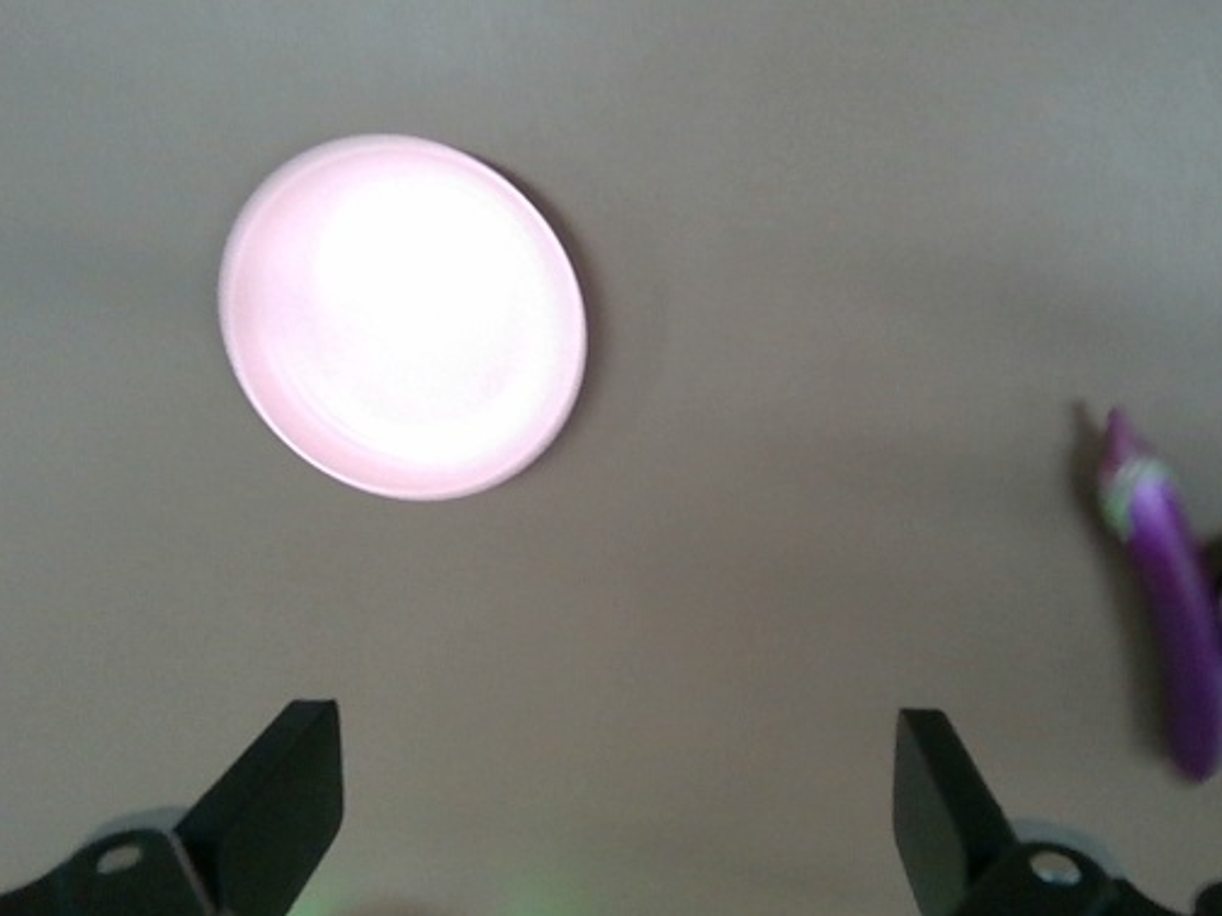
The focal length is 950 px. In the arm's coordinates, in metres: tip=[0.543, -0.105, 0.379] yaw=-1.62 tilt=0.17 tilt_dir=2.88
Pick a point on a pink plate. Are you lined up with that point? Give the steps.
Pink plate: pixel (404, 317)
Where the gripper would land: (683, 349)
Gap right in the picture ~ -0.156 m
Gap up in the picture ~ 0.020 m
Picture right, in the arm's axes = (cos(yaw), sin(yaw)) = (cos(-1.62), sin(-1.62)) = (-0.049, -0.999)
Picture up, in the arm's axes = (-sin(yaw), cos(yaw)) = (0.999, -0.049)
Move = gap right * picture right + gap up * picture up = -0.156 * (-0.049, -0.999) + 0.020 * (0.999, -0.049) = (0.028, 0.155) m
Target = tip + move = (0.543, -0.105) + (0.028, 0.155) = (0.571, 0.050) m
Length of the move = sqrt(0.028**2 + 0.155**2) = 0.158 m
Lined up (within 0.02 m)? 0.158 >= 0.02, so no
